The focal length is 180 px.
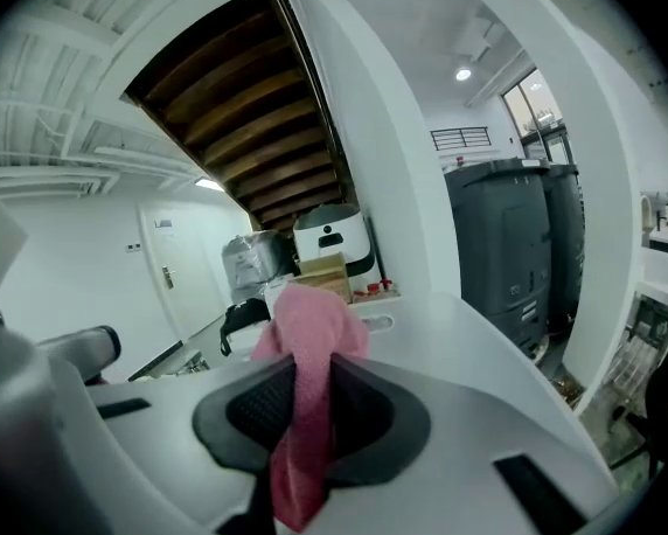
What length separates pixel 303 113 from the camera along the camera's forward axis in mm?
1171

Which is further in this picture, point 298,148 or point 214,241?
point 214,241

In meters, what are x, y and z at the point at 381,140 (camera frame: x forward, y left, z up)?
(0.539, -0.173, 0.443)

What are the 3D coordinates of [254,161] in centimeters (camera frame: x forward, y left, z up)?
(150.2, 78.2, 106.6)

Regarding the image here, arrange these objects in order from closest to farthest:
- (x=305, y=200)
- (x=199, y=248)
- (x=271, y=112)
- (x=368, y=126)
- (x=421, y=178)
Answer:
(x=421, y=178) → (x=368, y=126) → (x=271, y=112) → (x=305, y=200) → (x=199, y=248)

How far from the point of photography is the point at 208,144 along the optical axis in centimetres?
123.8

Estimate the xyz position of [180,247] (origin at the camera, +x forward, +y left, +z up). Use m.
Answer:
(2.175, 2.394, 0.327)

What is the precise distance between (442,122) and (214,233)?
7.151 metres

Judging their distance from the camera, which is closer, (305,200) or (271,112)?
(271,112)

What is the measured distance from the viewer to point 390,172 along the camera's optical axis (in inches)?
22.39

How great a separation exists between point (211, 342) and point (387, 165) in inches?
105.09

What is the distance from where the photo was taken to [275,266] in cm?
143.0

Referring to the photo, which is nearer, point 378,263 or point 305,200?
point 378,263

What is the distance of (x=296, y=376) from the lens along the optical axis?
0.087 metres

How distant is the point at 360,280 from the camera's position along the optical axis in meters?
1.202

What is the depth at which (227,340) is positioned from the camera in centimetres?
98.4

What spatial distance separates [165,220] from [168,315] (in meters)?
1.439

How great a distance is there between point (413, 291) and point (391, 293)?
26.0 cm

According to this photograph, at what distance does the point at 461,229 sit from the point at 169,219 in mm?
3392

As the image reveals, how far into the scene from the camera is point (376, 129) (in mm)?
533

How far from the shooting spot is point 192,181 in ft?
6.779

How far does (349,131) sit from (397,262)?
0.991 metres

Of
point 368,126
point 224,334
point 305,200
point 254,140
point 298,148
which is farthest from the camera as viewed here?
point 305,200
